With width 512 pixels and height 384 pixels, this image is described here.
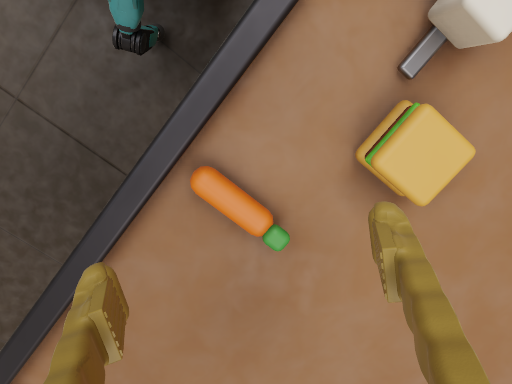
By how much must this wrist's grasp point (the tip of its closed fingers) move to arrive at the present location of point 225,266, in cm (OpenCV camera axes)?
(-2.1, 3.1, 12.6)

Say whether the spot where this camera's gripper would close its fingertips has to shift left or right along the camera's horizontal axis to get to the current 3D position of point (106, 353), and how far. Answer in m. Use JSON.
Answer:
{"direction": "left", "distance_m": 0.055}

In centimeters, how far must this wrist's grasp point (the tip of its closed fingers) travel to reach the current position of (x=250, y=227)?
9.2

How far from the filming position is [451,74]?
262 mm

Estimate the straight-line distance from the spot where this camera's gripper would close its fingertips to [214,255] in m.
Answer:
0.127

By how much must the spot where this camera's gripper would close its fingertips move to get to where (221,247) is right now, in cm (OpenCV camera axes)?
(-2.4, 1.3, 12.0)

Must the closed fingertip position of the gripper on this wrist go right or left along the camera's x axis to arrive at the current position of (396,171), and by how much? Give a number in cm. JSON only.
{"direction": "right", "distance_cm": 10.3}

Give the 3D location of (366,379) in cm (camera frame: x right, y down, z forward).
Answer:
(11.1, 18.8, 34.4)

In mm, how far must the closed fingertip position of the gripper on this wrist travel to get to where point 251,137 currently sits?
122

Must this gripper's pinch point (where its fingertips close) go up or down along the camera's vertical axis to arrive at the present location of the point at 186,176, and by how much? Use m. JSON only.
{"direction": "up", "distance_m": 0.047}

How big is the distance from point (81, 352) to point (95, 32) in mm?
1076

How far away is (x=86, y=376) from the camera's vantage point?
0.112m

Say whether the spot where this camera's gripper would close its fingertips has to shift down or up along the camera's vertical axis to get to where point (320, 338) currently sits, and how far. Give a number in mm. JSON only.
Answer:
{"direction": "down", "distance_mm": 105}

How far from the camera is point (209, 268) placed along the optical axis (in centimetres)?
29.9

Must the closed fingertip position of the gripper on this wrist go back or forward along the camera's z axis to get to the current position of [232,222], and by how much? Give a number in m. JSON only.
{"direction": "forward", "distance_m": 0.114}

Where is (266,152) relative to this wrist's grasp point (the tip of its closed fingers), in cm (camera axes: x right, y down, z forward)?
(1.4, -6.6, 9.8)

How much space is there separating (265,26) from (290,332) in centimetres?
26.2

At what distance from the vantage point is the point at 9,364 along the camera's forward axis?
0.299m

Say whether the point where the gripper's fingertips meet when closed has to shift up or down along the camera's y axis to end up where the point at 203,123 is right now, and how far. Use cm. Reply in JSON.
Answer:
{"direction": "up", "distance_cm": 8.4}

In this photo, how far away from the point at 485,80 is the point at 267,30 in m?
0.174
